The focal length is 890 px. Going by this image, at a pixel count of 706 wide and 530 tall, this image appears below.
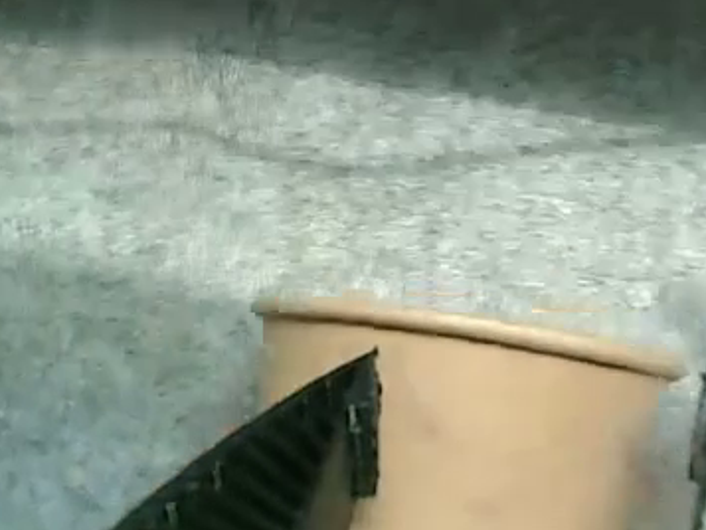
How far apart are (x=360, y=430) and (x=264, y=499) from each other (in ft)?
0.08

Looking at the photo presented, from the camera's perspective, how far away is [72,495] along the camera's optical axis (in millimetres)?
186

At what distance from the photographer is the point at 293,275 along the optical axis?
0.628ft

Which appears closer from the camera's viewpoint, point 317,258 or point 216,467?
point 216,467

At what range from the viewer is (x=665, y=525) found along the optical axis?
0.17 metres

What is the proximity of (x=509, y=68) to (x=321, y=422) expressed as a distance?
10.8cm

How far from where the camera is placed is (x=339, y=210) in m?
0.19

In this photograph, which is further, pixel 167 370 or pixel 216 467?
pixel 167 370

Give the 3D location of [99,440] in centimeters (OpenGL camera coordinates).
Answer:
(-5.2, -3.6, -18.8)

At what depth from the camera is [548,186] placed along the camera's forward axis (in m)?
0.19

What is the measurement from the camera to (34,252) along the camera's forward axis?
0.20m

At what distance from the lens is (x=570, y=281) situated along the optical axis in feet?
0.61

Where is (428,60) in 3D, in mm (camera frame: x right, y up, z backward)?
(17, 46, -199)

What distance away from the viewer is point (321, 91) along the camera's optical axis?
199mm

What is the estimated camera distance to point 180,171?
0.20m

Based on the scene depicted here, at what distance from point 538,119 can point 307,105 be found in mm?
51

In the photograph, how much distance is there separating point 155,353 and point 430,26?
0.307ft

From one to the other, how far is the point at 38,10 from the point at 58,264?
59 millimetres

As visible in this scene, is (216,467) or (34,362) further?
(34,362)

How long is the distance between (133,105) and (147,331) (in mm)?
51

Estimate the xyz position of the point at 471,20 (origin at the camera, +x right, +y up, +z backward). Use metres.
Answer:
(0.027, 0.055, -0.200)
